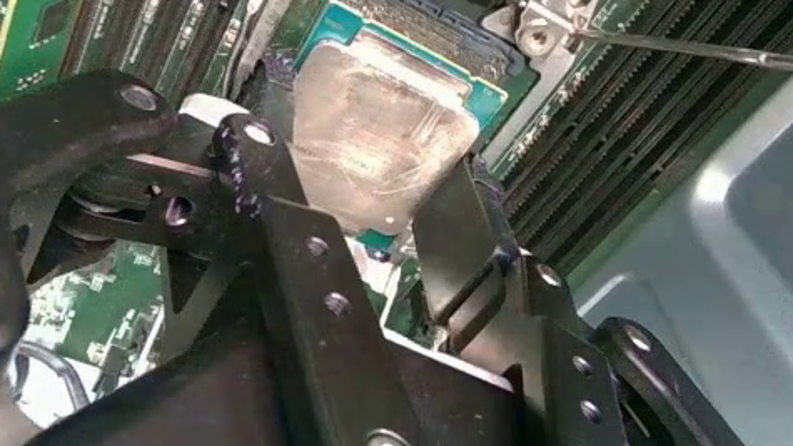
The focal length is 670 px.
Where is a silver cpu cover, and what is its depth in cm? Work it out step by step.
Pixel: (384, 124)
Edge pixels: (296, 97), (442, 175)
Span in the image = sqrt((442 - 296)^2 + (175 - 97)^2) = 166 px
Actual span ≈ 3.8 cm
Depth = focal length * actual span / span in the image = 670 * 3.8 / 166 = 15.3 cm
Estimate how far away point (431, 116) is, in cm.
14.2
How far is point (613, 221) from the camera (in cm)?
19.6
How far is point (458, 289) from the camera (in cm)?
12.8
